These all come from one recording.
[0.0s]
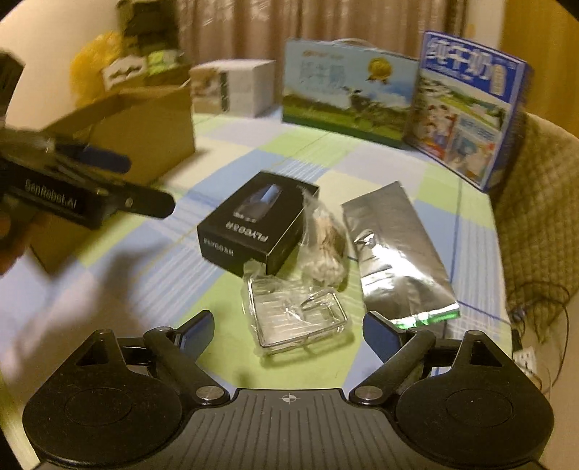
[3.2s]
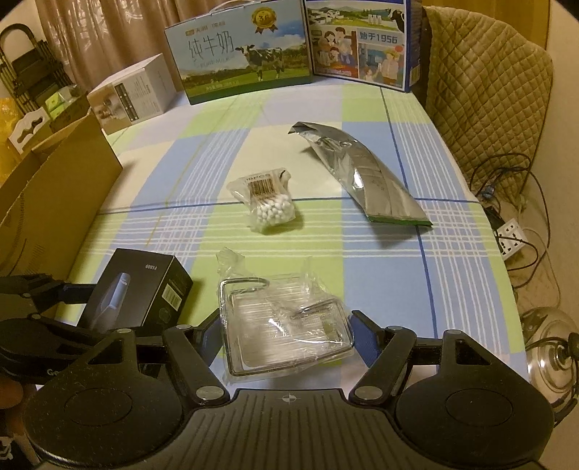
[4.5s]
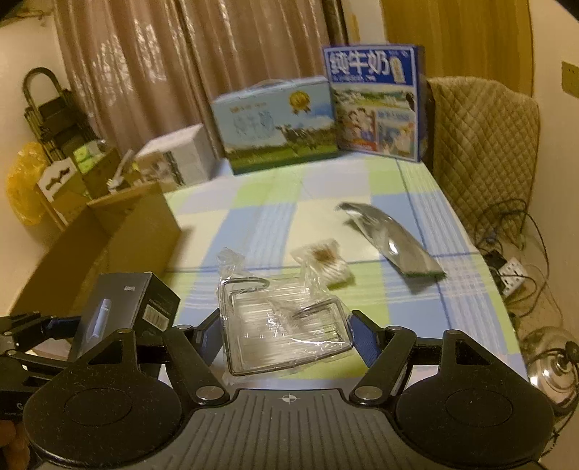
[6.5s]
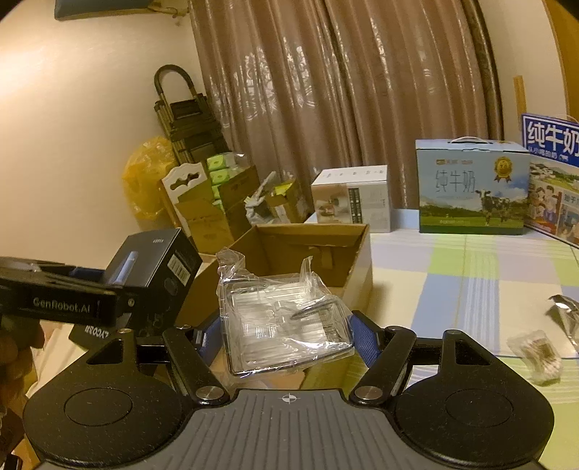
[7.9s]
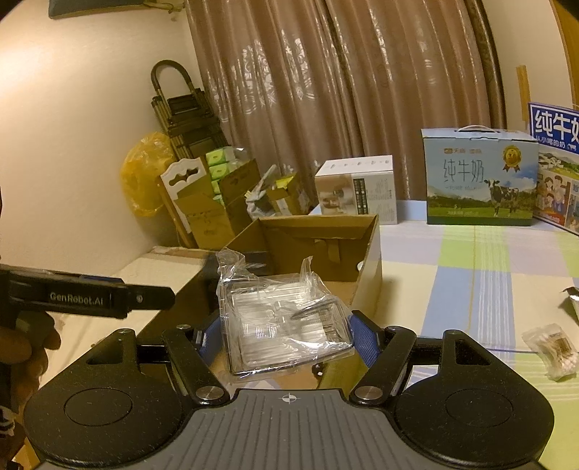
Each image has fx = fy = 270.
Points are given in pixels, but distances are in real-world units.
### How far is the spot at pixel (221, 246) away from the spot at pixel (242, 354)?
1222 millimeters

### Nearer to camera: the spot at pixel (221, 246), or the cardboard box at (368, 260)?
the cardboard box at (368, 260)

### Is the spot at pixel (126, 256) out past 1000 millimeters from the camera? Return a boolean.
true

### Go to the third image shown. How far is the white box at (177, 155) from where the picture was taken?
620 millimeters

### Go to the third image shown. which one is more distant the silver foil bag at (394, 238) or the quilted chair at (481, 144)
the quilted chair

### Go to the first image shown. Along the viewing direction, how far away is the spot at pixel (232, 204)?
261 millimeters

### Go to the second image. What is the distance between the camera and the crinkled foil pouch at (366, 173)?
236 millimeters

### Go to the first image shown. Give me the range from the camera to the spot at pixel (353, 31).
1042 millimeters

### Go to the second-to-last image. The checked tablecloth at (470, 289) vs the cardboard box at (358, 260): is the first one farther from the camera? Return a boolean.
true

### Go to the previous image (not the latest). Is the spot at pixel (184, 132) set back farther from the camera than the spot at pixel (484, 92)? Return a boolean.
true

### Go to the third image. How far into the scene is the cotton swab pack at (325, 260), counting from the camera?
359 millimeters

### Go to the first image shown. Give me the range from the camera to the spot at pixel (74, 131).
356 millimeters

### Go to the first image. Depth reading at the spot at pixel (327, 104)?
506 millimeters

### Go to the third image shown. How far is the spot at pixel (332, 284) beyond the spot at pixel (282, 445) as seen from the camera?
321 millimeters

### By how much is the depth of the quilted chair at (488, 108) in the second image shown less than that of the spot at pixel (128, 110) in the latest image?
839 millimeters

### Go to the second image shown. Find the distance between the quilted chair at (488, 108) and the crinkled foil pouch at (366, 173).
560 millimeters

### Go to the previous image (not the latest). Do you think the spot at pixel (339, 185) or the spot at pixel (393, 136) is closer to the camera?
the spot at pixel (339, 185)

